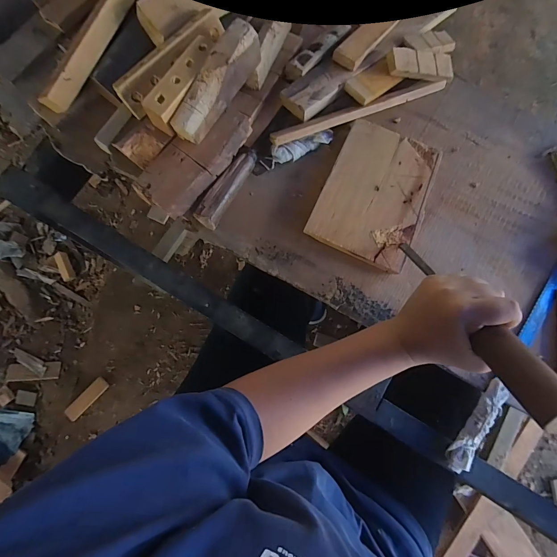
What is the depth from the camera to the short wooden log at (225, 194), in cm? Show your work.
Edges: (250, 149), (201, 224)
Physical size across the line of sight ≈ 12.1 cm
Size in the image = √((250 - 201)² + (224 - 149)²) = 90 px
Focal length ≈ 330 px
Distance = focal length · physical size / size in the image = 330 · 12.1 / 90 = 44.4 cm
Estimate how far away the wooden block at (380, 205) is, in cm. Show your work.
Edges: (402, 136), (348, 254)
Physical size across the line of sight ≈ 17.7 cm
Size in the image = √((402 - 348)² + (254 - 136)²) = 130 px
Distance = focal length · physical size / size in the image = 330 · 17.7 / 130 = 44.9 cm
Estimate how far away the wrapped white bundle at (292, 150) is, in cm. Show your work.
Edges: (259, 161), (333, 136)
Physical size across the line of sight ≈ 11.0 cm
Size in the image = √((333 - 259)² + (161 - 136)²) = 78 px
Distance = focal length · physical size / size in the image = 330 · 11.0 / 78 = 46.5 cm
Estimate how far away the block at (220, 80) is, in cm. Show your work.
Edges: (254, 29), (179, 137)
Physical size across the line of sight ≈ 16.8 cm
Size in the image = √((254 - 179)² + (137 - 29)²) = 131 px
Distance = focal length · physical size / size in the image = 330 · 16.8 / 131 = 42.3 cm
